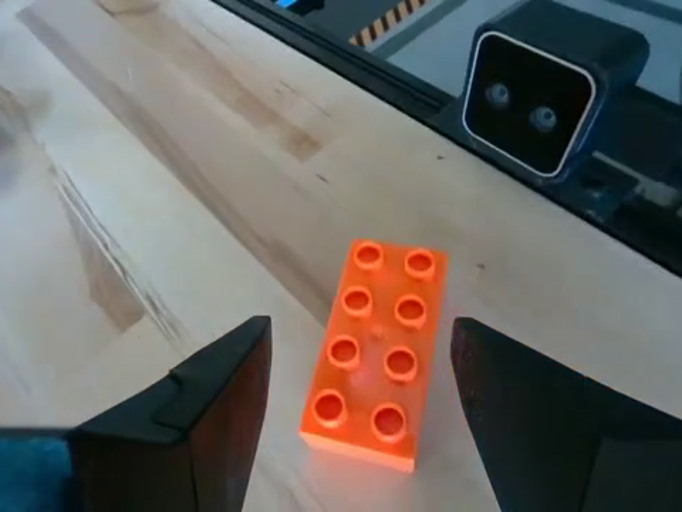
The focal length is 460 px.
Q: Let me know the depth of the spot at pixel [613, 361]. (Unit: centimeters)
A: approx. 14.2 centimeters
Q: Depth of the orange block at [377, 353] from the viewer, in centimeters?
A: approx. 12.8 centimeters
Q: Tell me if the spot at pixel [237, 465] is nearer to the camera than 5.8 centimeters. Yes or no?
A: no
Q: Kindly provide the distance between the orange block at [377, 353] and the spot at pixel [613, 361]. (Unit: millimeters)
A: approx. 75 millimeters
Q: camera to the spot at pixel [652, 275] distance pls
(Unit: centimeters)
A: approx. 15.4 centimeters
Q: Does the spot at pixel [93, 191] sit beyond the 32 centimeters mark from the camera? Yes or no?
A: no
